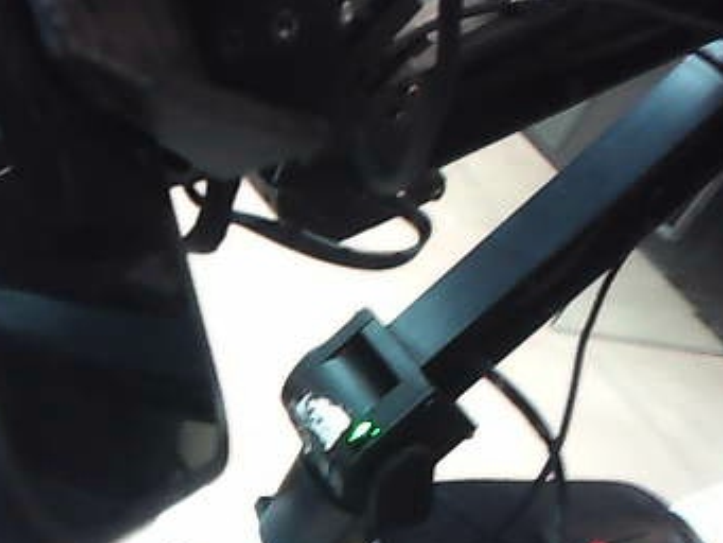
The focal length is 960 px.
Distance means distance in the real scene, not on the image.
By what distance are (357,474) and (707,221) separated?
3.800 meters

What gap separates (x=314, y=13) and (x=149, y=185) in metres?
0.057

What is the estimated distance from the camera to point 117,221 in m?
0.121

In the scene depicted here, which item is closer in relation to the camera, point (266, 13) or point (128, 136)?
point (128, 136)

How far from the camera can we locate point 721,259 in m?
3.941

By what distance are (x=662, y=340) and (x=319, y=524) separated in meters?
3.369

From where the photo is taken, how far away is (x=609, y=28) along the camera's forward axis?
0.364 metres

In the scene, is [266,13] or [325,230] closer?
[266,13]

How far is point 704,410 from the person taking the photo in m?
3.361

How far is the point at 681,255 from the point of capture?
13.329ft

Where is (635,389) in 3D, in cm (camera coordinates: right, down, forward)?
(87.9, 38.3, 322.1)

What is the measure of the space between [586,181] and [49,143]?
15.34 inches

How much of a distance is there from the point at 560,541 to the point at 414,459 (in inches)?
5.95

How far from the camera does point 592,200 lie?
0.462m

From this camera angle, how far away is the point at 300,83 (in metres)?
0.177

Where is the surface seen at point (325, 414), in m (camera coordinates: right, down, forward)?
(-0.018, 0.071, 0.474)

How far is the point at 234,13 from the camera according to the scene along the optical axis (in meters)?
0.171

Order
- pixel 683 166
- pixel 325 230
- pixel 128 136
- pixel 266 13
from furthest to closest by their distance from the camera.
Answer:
pixel 683 166 > pixel 325 230 > pixel 266 13 > pixel 128 136

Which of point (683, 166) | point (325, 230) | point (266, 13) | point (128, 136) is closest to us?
point (128, 136)

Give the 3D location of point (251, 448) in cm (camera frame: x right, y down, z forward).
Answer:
(-6.9, 11.2, 60.2)

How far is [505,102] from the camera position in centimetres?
35.5

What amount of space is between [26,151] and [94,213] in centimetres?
1.2

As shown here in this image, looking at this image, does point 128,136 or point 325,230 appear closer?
point 128,136
